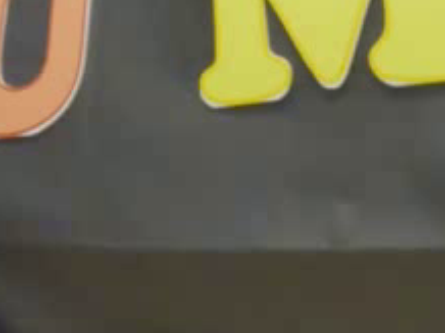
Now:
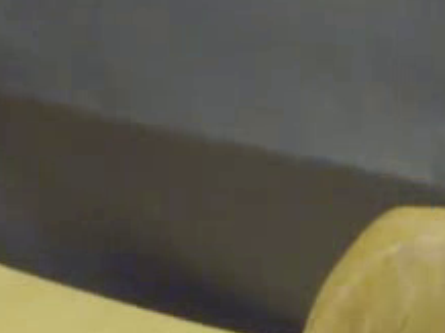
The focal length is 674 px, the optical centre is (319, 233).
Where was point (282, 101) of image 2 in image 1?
[228, 215]
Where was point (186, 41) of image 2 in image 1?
[158, 186]
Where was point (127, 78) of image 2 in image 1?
[126, 218]
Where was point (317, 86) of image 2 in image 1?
[248, 201]
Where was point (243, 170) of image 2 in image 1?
[216, 268]
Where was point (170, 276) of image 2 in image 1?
out of view
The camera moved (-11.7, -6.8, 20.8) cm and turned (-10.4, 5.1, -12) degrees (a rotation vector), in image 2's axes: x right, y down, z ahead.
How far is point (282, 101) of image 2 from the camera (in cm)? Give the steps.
In image 1: (228, 215)
Lens distortion: too large to triangulate
Depth by eye ≈ 51.4 cm
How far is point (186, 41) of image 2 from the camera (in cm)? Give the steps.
In image 1: (158, 186)
Lens distortion: too large to triangulate
Depth by eye ≈ 53.3 cm
